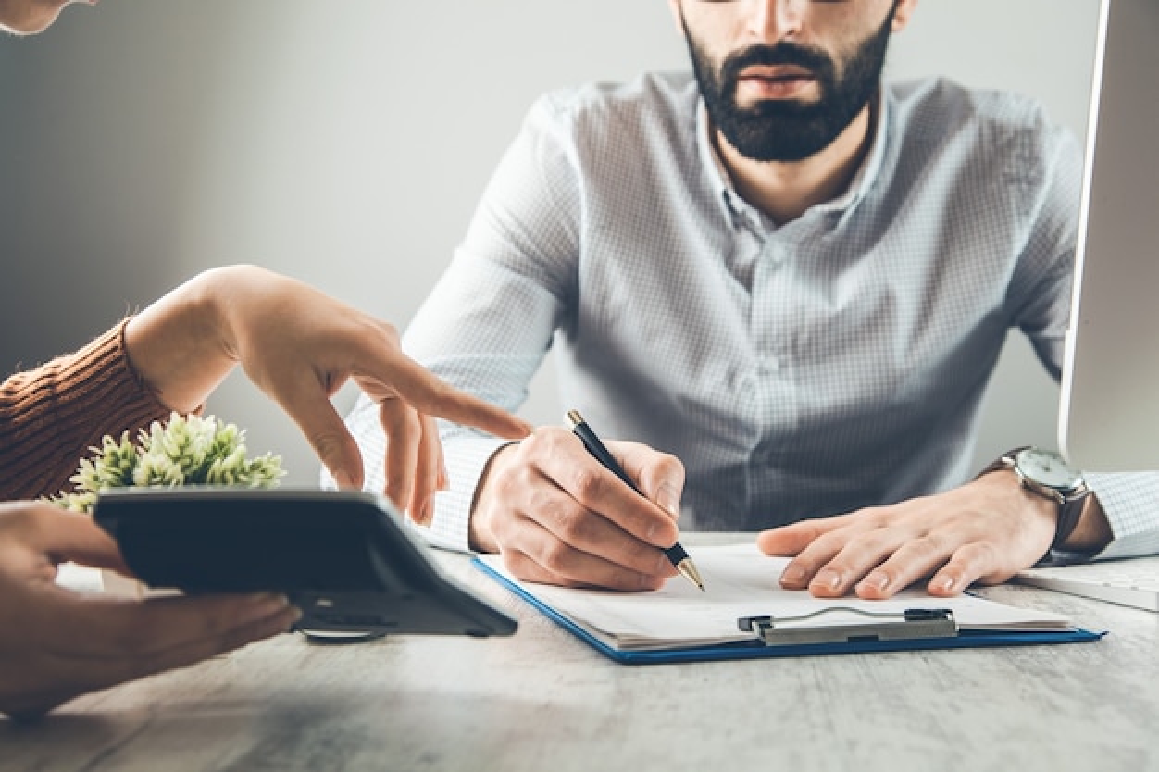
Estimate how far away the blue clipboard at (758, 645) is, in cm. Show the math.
Edge pixels: (471, 562), (1104, 637)
Actual span ≈ 38.9 cm
Apparent span = sqrt((1104 - 471)^2 + (637 - 562)^2) = 637 px
Focal length ≈ 1180 px
Depth = focal length * actual span / apparent span = 1180 * 38.9 / 637 = 72.1 cm
